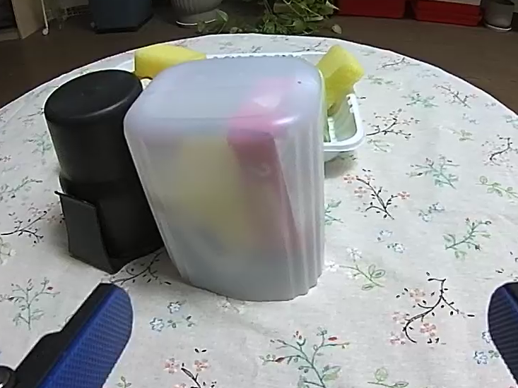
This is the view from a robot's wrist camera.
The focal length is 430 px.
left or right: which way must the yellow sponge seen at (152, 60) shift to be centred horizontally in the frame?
right
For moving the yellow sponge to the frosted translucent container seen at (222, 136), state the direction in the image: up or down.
down
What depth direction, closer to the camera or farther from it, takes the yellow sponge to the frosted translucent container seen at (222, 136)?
closer
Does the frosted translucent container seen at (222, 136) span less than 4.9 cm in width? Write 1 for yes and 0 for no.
0
